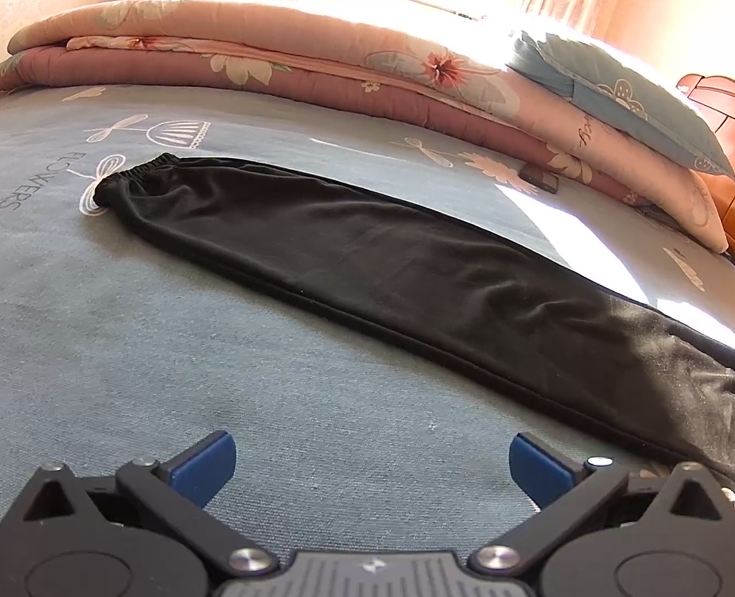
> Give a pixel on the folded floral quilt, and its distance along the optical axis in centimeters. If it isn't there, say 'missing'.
(x=276, y=62), 71 cm
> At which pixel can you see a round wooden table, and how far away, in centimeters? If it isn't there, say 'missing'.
missing
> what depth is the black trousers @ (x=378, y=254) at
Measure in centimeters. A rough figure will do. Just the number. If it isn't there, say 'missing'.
33
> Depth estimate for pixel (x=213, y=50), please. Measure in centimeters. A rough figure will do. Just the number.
69
